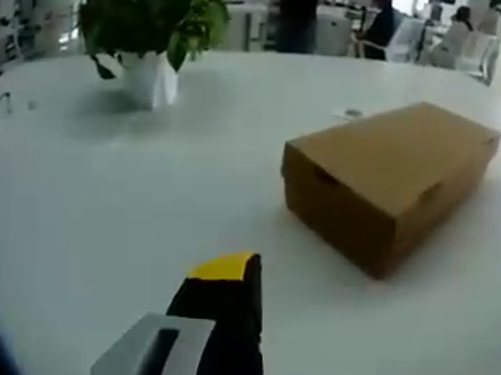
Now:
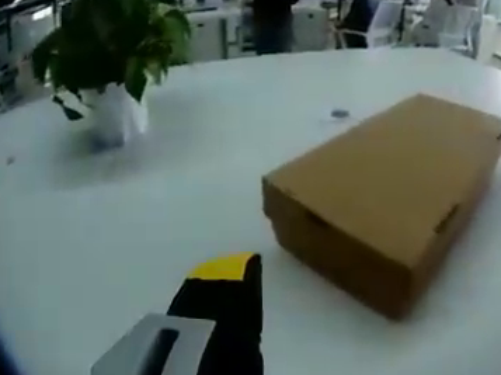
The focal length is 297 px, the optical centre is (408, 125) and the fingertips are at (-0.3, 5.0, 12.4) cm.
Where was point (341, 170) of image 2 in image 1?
[350, 145]
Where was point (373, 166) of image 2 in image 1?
[377, 146]
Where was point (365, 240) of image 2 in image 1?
[363, 194]
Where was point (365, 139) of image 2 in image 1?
[373, 127]
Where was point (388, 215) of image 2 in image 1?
[384, 180]
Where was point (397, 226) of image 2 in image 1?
[390, 189]
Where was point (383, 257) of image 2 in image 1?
[374, 208]
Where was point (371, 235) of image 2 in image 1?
[368, 191]
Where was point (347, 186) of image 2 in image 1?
[353, 156]
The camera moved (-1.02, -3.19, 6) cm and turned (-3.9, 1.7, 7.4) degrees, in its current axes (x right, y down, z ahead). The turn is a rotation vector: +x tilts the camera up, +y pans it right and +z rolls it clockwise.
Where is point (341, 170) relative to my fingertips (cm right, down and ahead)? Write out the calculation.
In image 1: (350, 145)
Lens distortion: small
With the camera's turn undone = (350, 145) rotated by (3.9, -1.7, -7.4) degrees = (343, 133)
Disparity in y = 133 - 170 = -37 px
Pixels from centre = 133 - 125 = 8 px
Depth = (focal length · move down - pixels from centre · move ahead) / disparity = (297 · (-3.19) - 8 · 6) / (-37) = (-947.43 - 48) / (-37) = -995.43 / (-37) = 26.9 cm
Right of the camera ≈ -6.2 cm
Down from the camera ≈ 4.2 cm
Offset = (right, down, depth) - fingertips = (-6.2, 4.2, 26.9) - (-0.3, 5.0, 12.4) = (-5.9, -0.8, 14.5) cm
If I closed now, would that point be between the fingertips? no
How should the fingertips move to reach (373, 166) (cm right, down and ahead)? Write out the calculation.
In image 1: (377, 146)
Lens distortion: small
With the camera's turn undone = (377, 146) rotated by (3.9, -1.7, -7.4) degrees = (370, 130)
Disparity in y = 130 - 166 = -36 px
Pixels from centre = 130 - 125 = 5 px
Depth = (focal length · move down - pixels from centre · move ahead) / disparity = (297 · (-3.19) - 5 · 6) / (-36) = (-947.43 - 30) / (-36) = -977.43 / (-36) = 27.2 cm
Right of the camera = (x - centre x) · depth / focal length = (373 - 408) · 27.2 / 297 = -3.2 cm
Down from the camera = (y - centre y) · depth / focal length = (166 - 125) · 27.2 / 297 = 3.8 cm
Offset = (right, down, depth) - fingertips = (-3.2, 3.8, 27.2) - (-0.3, 5.0, 12.4) = (-2.9, -1.2, 14.8) cm
If I closed now, would that point be between the fingertips? no
